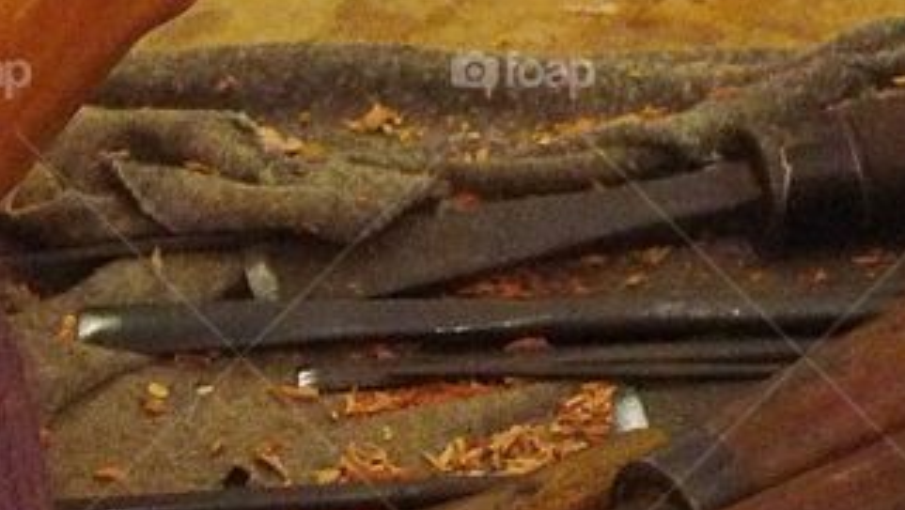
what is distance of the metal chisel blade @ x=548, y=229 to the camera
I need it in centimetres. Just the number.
69.3

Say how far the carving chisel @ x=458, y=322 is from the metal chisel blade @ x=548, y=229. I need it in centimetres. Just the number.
2.9

